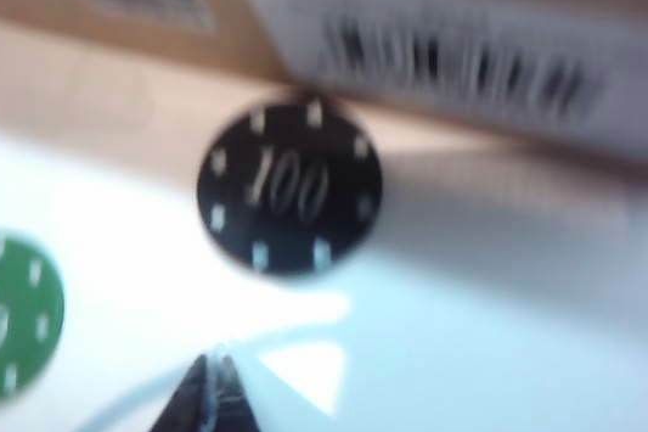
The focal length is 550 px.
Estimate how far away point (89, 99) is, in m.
0.14
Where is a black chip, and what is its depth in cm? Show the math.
Location: (289, 186)
Endpoints: (230, 253), (350, 122)
Size in pixels = √((350 - 230)² + (253 - 122)²) = 178 px
Real size ≈ 3.6 cm
Depth = focal length · real size / size in pixels = 550 · 3.6 / 178 = 11.1 cm
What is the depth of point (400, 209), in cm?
10.6
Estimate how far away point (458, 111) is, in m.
0.10
